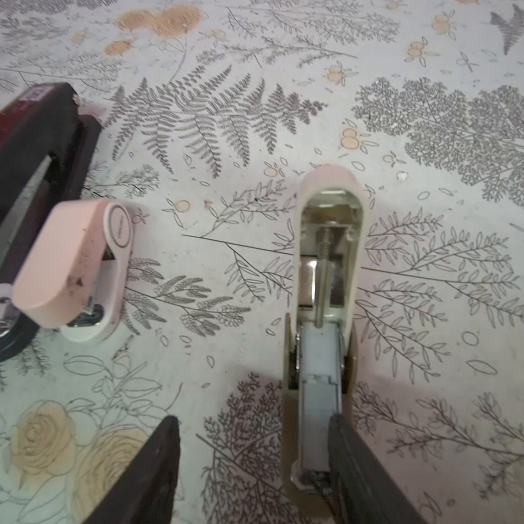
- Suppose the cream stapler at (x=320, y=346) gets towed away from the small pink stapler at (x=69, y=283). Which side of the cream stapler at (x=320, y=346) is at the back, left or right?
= left
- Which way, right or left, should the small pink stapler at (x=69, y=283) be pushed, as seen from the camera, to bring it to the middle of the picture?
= right
